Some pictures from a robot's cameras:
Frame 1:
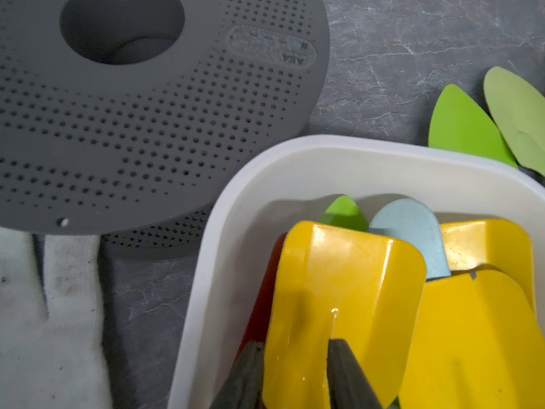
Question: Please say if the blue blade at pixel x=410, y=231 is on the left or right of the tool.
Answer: right

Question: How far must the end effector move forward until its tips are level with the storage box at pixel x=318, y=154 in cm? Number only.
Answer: 4.2

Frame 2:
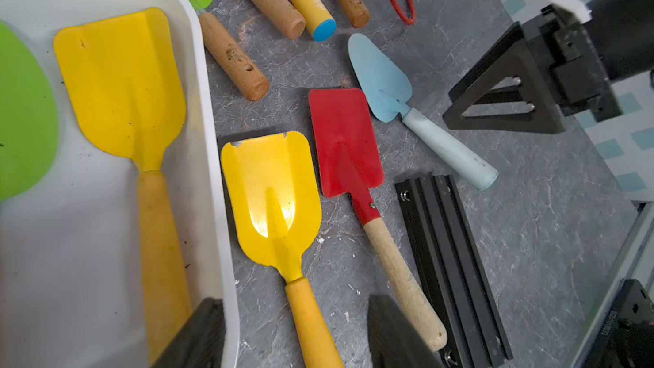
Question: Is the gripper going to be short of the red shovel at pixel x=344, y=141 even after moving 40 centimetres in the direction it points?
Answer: no

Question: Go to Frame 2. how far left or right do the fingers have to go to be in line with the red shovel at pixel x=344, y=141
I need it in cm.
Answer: right by 4.8

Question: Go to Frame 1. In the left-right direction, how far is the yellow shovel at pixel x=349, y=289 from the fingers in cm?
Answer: right by 2.5

